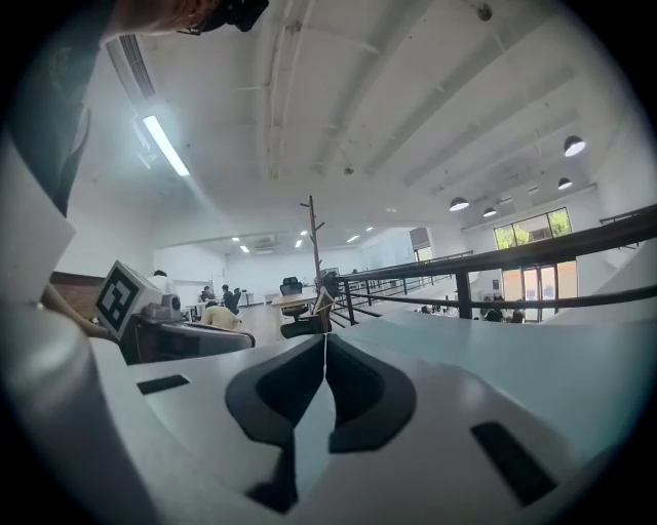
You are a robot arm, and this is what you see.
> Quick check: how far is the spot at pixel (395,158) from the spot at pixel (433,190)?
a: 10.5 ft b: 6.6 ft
b
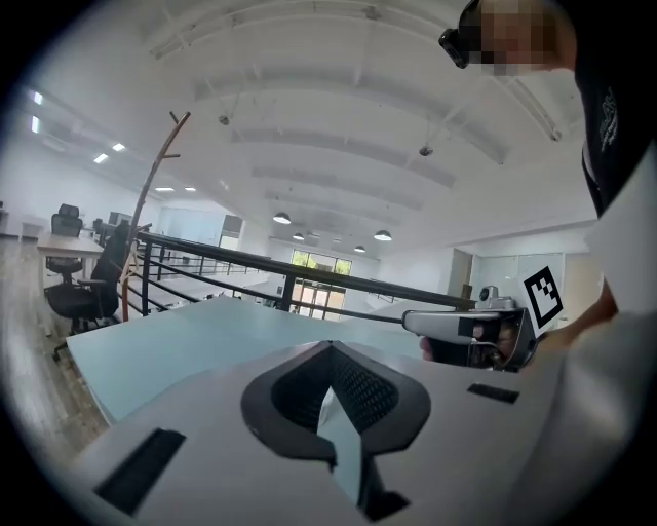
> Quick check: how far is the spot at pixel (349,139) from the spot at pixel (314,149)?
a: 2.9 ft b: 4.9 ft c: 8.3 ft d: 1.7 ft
a
